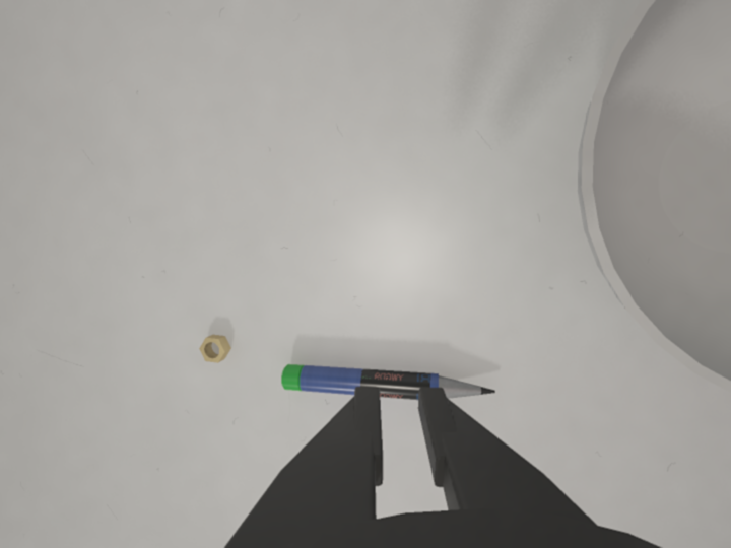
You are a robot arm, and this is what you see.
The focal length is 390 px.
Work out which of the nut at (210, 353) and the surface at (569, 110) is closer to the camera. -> surface at (569, 110)
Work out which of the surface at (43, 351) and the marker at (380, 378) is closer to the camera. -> marker at (380, 378)
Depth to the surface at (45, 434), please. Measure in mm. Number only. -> 240
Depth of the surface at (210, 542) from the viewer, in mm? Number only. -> 224
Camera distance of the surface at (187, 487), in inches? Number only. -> 8.8
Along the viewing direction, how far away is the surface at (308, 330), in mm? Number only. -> 199
